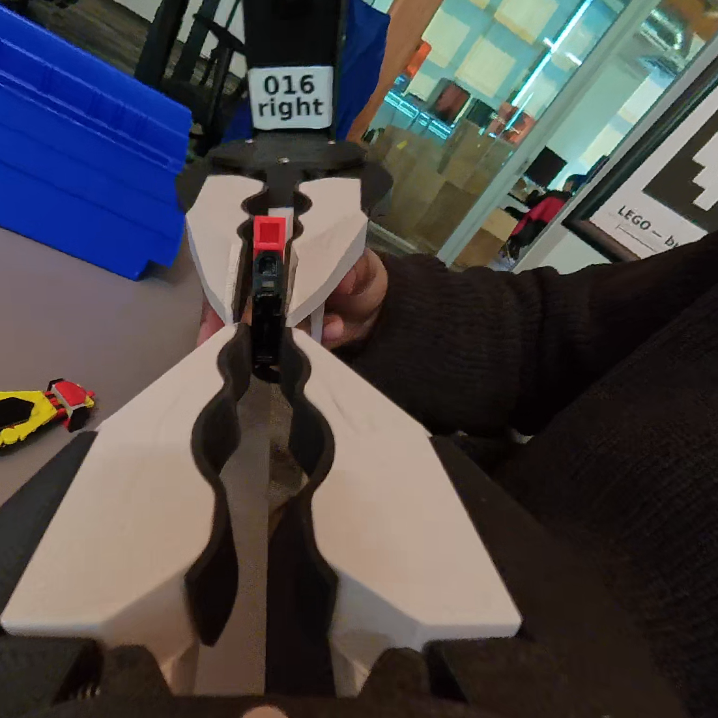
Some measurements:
[request] Does the camera see the spot at (299, 374) at a greater distance than the spot at (276, 562)? (Y/N)
[reply] N
[request] Depth estimate for the spot at (118, 423), please. Report lengths in mm.
[reply] 90
[request] Compute the depth of the spot at (178, 504) in camera coordinates. Report lengths in mm.
[reply] 76
